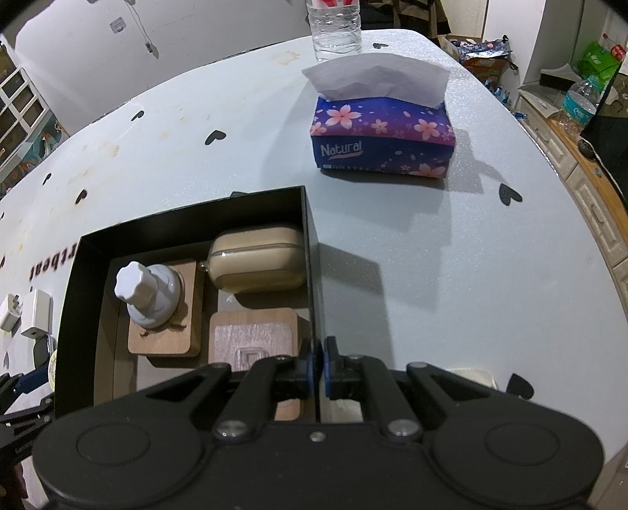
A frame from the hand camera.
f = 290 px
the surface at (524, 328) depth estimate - 17 centimeters
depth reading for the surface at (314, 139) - 21 centimeters
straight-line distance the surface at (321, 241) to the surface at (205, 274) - 10 centimeters
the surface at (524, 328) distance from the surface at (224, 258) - 22 centimeters
